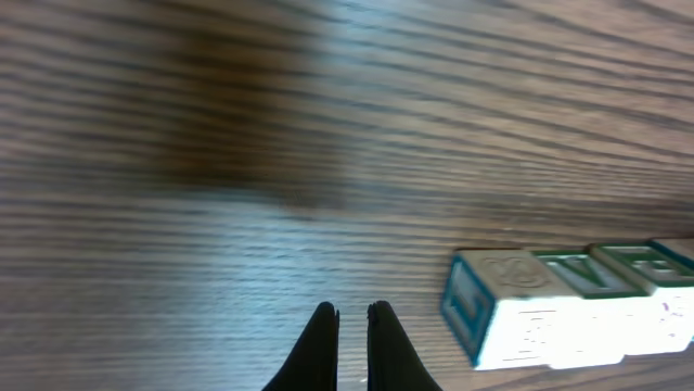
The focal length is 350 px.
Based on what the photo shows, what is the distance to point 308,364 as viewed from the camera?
2.48 inches

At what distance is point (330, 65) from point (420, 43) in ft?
0.09

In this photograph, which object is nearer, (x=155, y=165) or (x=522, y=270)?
(x=155, y=165)

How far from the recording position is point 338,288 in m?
0.13

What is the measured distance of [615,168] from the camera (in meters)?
0.13

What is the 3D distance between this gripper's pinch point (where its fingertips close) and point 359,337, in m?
0.05

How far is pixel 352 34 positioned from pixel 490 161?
0.06m

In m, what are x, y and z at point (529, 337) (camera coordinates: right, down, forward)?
(0.058, 0.045, 0.113)

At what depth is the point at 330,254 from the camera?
122 millimetres

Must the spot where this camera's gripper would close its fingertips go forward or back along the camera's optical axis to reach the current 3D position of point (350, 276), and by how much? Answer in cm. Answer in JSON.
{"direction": "forward", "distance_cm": 3.2}

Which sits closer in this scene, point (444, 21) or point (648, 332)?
point (444, 21)

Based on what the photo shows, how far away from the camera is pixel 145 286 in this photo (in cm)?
11.4

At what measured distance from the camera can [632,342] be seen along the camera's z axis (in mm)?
125

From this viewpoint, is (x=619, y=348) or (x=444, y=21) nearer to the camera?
(x=444, y=21)

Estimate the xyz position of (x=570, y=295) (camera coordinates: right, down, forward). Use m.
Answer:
(0.071, 0.032, 0.111)

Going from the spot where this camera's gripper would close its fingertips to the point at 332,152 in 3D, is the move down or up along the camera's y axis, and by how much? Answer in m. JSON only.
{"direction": "up", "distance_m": 0.047}

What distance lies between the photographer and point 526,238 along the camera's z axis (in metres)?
0.14

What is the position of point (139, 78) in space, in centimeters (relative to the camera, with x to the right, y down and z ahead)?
(-5.4, -3.0, 9.1)

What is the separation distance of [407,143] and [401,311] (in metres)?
0.07

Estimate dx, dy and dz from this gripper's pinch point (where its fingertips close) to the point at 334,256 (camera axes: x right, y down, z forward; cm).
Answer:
(-0.4, -1.3, 2.7)

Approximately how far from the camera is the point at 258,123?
0.10 meters

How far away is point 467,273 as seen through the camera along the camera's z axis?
0.12 metres

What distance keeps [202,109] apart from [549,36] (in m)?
0.10

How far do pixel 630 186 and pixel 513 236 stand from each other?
0.05 meters
